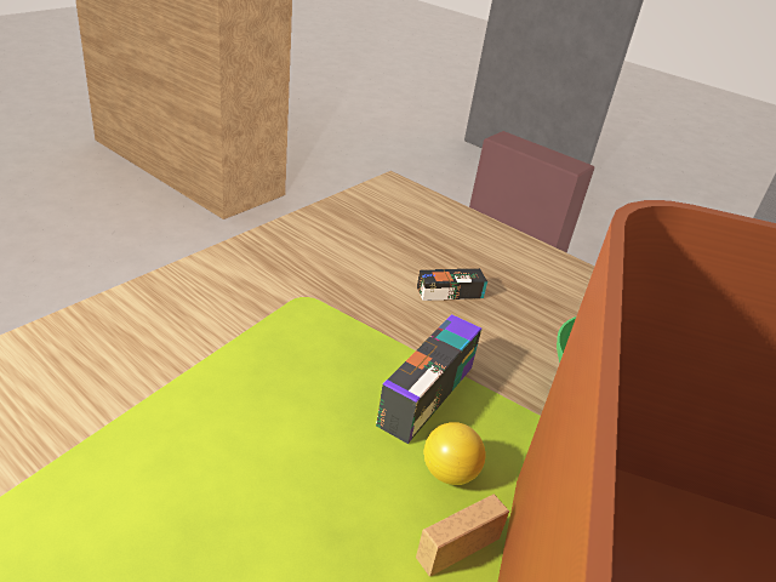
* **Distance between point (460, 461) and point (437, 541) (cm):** 5.9
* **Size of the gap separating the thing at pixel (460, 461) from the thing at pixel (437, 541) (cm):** 2.1
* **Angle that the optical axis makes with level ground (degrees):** 35
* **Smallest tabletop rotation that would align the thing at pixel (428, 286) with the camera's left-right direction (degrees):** 13
